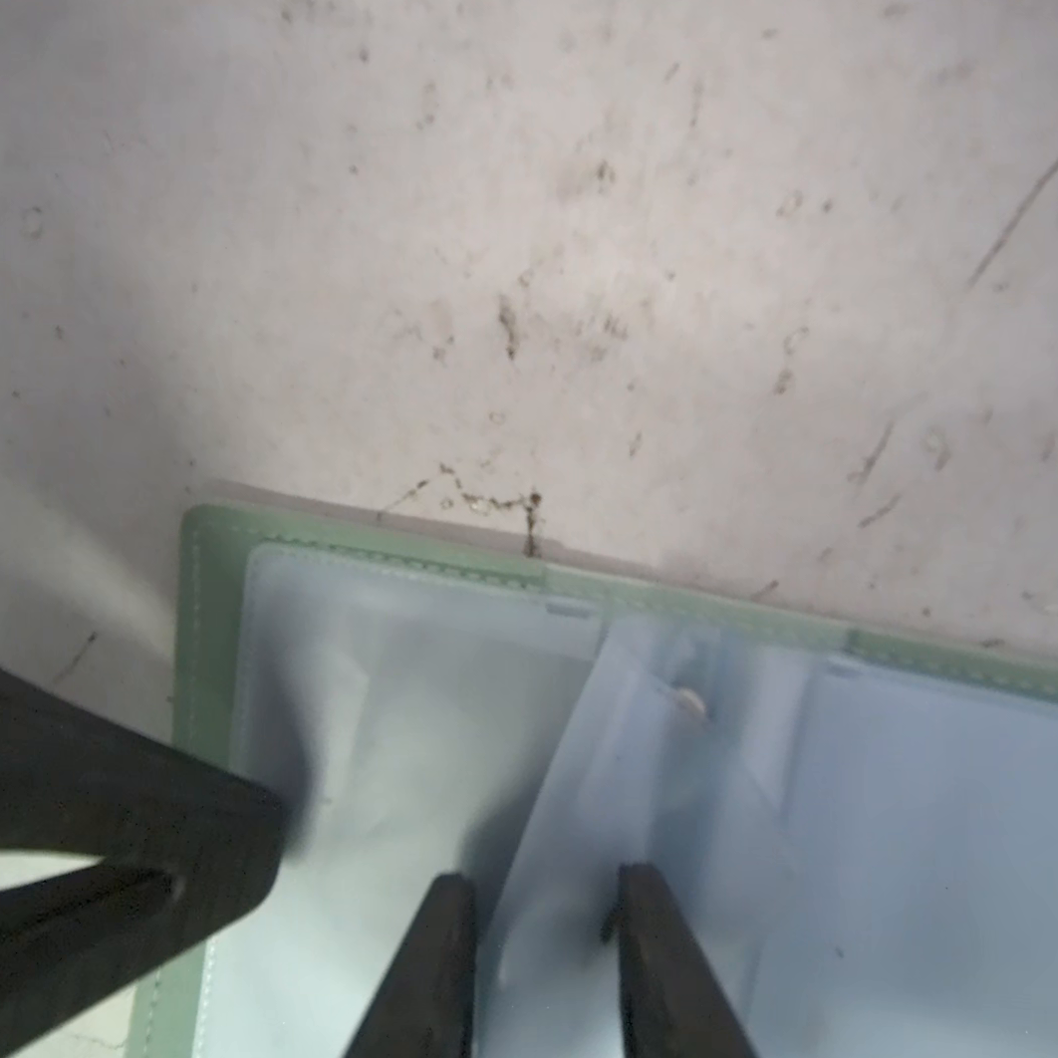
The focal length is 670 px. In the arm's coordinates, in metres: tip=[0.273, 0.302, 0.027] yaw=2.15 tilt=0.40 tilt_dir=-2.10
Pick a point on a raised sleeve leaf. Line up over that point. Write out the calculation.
Raised sleeve leaf: at (561, 771)
Where the gripper would land: (551, 886)
Offset right in the image ≈ 0.001 m
Offset up in the image ≈ 0.016 m
Image right, in the arm's axes = (cos(yaw), sin(yaw)) = (cos(2.15), sin(2.15)) = (-0.547, 0.837)
Image up, in the arm's axes = (-sin(yaw), cos(yaw)) = (-0.837, -0.547)
Move = offset right × image right + offset up × image up = 0.001 × (-0.547, 0.837) + 0.016 × (-0.837, -0.547) = (-0.014, -0.008) m
Goal = tip + move = (0.273, 0.302) + (-0.014, -0.008) = (0.259, 0.294) m
Distance to move = √((-0.014)² + (-0.008)²) = 0.016 m
Lined up before the move (within 0.02 m)? 0.016 < 0.02, so yes
